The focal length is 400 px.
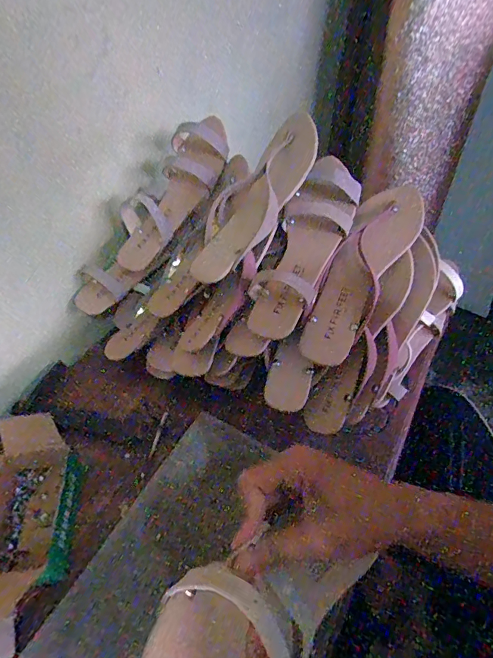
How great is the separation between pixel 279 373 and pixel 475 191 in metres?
0.281

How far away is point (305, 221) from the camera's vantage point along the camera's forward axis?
1.492 feet

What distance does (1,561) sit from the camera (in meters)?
0.387

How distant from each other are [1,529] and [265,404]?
0.294 m

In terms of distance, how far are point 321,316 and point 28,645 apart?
1.338 ft

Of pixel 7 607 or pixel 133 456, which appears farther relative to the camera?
pixel 133 456

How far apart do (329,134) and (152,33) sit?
0.232 meters

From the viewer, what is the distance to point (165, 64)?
1.615ft

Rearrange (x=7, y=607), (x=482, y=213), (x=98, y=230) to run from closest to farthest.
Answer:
1. (x=7, y=607)
2. (x=482, y=213)
3. (x=98, y=230)

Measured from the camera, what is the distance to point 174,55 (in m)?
0.476

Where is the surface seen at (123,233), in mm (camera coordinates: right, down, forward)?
(-159, -122, 528)

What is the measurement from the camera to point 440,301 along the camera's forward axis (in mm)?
512

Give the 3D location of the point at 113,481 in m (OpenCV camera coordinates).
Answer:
(-0.148, 0.171, 0.449)

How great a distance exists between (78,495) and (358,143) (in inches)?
19.25

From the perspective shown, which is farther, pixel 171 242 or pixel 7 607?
pixel 171 242

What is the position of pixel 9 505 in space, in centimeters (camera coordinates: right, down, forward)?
(-24.4, 18.2, 41.9)

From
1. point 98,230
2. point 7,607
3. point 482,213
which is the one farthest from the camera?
point 98,230

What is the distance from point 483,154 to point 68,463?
52.9cm

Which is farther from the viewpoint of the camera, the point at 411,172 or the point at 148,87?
the point at 148,87

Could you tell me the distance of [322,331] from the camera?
0.436 meters

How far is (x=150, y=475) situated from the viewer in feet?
1.493

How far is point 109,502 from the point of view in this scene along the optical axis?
1.438 ft

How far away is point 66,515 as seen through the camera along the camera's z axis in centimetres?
42.5
